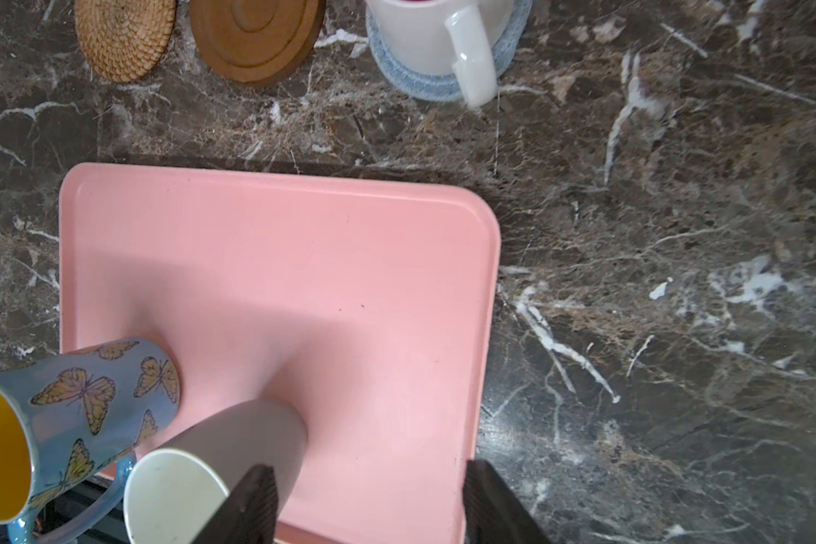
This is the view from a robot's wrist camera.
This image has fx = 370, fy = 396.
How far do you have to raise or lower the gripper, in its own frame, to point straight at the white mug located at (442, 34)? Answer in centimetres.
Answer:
10.5 centimetres up
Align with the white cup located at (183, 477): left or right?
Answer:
Left
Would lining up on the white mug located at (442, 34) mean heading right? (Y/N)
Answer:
Y
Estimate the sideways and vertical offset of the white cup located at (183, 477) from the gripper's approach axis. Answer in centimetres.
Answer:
12.1 centimetres to the left and 13.2 centimetres down
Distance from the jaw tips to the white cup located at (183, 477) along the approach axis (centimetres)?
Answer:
9.8 centimetres
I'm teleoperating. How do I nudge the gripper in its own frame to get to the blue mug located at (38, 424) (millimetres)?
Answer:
196 millimetres to the left, 85 millimetres down and 97 millimetres forward
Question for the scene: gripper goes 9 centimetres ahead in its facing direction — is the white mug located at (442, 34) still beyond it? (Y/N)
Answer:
Y
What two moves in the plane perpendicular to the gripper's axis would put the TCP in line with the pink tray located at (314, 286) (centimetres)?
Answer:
4.0 centimetres to the left and 4.6 centimetres down
